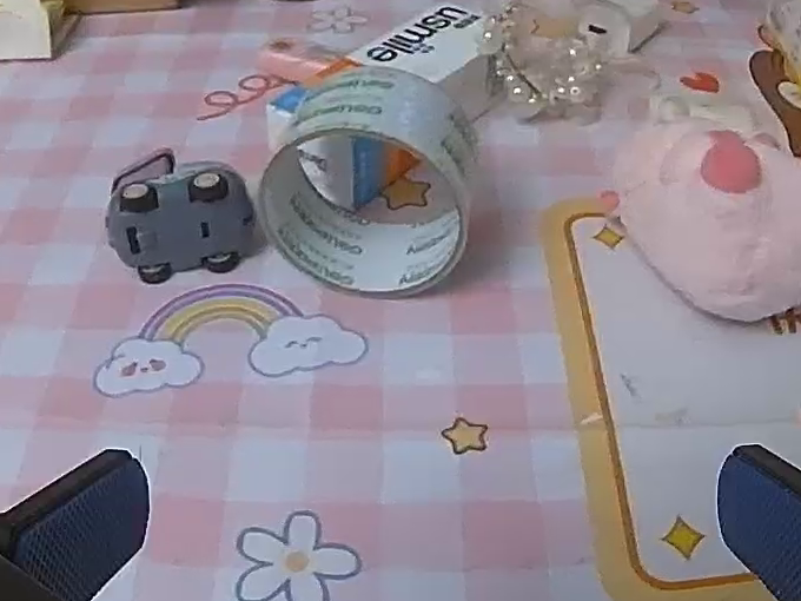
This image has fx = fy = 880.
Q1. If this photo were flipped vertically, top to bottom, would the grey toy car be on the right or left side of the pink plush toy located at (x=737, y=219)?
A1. left

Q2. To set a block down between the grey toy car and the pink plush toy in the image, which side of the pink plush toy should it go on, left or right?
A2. left

